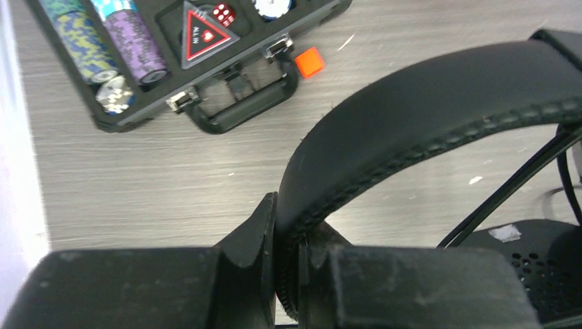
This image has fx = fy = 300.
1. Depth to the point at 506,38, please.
35.9 cm
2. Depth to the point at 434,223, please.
38.9 cm
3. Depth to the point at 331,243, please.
8.7 cm
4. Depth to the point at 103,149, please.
39.5 cm
